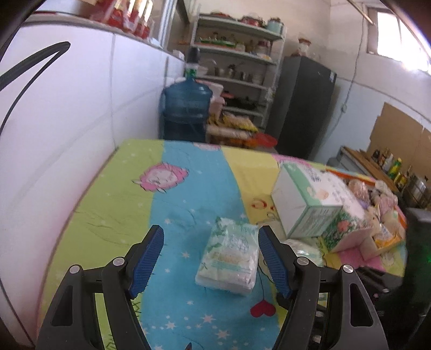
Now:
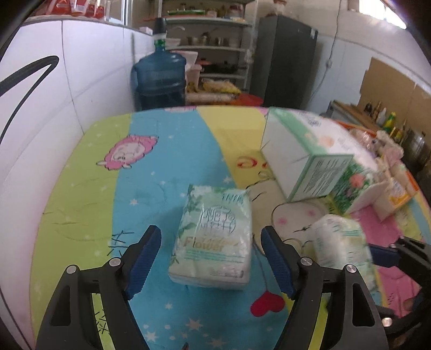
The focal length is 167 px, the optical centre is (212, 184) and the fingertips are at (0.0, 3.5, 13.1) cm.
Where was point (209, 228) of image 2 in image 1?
[230, 248]
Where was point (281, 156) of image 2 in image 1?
[286, 202]
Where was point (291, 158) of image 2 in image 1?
[293, 205]
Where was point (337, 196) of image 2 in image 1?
[326, 237]
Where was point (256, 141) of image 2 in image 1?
[268, 186]
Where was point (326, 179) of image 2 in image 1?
[319, 224]
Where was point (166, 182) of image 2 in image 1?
[195, 211]
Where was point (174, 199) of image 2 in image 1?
[201, 224]
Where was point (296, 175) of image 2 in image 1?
[295, 219]
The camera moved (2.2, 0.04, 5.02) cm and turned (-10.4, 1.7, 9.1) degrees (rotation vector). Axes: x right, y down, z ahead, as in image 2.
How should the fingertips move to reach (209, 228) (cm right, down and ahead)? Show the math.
Match in image 1: (230, 248)
Lens distortion: too large to triangulate
Depth ≈ 10.8 cm
Right of the camera ≈ -0.2 cm
Down from the camera ≈ 3.0 cm
Offset = (right, down, depth) − fingertips = (-0.2, 3.0, 10.8) − (0.0, 3.5, 13.1) = (-0.2, -0.5, -2.3) cm
Would closing now pinch that exact spot? maybe
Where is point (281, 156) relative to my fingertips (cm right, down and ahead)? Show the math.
Match in image 1: (286, 202)
Lens distortion: small
Without the rotation = (286, 202) rotated by (10.4, -1.7, -9.1) degrees = (280, 160)
Disparity in y = 160 − 156 = 4 px, too small to triangulate
Depth ≈ 16.2 cm
Right of the camera ≈ 7.3 cm
Down from the camera ≈ -2.9 cm
Offset = (right, down, depth) − fingertips = (7.3, -2.9, 16.2) − (0.0, 3.5, 13.1) = (7.3, -6.4, 3.1) cm
Would closing now pinch that exact spot? no
